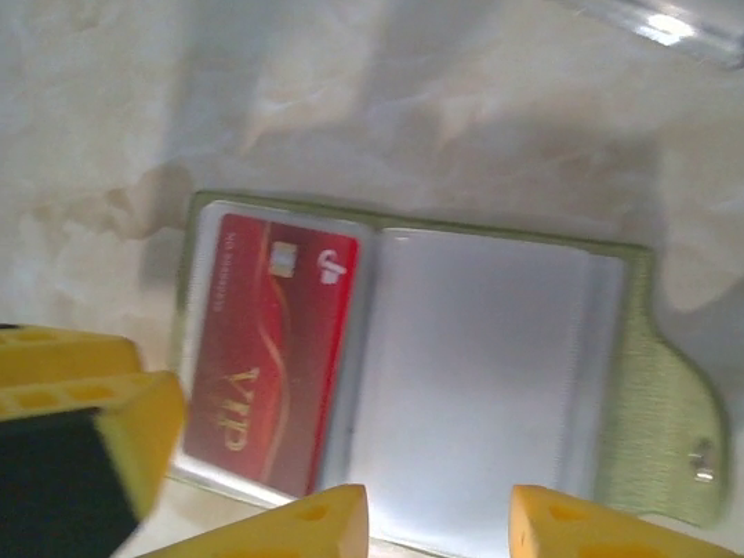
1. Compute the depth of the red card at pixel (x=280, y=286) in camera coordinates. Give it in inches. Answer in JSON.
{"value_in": 6.9}
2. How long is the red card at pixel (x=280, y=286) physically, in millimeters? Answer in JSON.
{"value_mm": 85}
